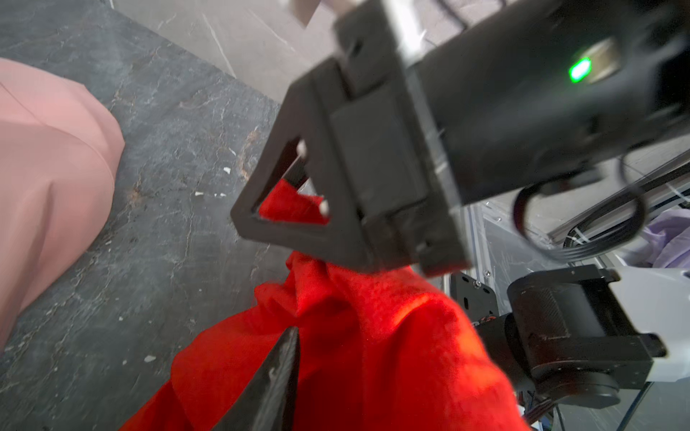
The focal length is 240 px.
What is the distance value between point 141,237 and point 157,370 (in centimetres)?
11.7

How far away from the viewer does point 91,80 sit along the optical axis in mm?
325

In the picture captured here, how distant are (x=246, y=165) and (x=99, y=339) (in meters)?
0.222

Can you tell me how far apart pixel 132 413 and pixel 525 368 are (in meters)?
0.293

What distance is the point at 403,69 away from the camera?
0.211 ft

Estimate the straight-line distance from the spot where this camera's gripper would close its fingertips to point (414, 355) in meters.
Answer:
0.031

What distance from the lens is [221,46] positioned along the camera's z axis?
455 mm

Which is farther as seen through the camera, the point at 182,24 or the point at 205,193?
the point at 182,24

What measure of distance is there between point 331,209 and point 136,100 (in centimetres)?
40.5

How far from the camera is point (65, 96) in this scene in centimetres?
24.7

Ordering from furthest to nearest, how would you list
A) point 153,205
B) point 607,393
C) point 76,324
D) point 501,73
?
point 153,205 → point 76,324 → point 607,393 → point 501,73

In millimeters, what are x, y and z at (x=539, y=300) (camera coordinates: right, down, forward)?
(156, 70, 192)

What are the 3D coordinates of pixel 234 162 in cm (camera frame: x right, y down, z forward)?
(-15.3, -5.7, 33.4)

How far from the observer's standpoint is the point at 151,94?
350 millimetres

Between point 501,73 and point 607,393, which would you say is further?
point 607,393

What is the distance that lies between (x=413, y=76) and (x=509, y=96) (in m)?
0.025

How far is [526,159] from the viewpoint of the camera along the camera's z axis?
0.068 meters

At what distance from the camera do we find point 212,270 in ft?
0.795

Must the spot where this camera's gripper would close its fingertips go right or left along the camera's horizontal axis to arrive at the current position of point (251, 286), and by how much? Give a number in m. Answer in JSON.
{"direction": "left", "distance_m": 0.095}

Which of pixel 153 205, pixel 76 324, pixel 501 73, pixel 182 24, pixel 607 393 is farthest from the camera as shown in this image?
pixel 182 24

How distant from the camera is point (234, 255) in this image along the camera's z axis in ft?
0.848

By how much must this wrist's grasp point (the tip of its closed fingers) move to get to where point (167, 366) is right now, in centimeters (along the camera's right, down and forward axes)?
(-13.8, 6.6, 9.4)

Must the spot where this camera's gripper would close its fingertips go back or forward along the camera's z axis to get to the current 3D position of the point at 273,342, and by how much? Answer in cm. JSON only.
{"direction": "forward", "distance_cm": 2.1}

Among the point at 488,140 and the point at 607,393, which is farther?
the point at 607,393

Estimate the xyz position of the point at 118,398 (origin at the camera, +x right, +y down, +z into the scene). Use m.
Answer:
(-0.160, 0.127, 0.170)

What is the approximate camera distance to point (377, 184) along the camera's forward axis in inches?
2.75

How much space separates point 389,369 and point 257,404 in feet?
0.129
